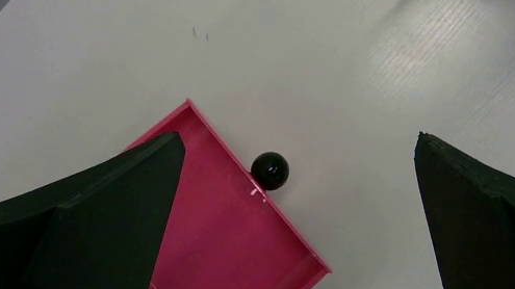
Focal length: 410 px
Operator: Do we move right or left to line up with the small black ball?
[a] right
[b] left
Robot: [b]
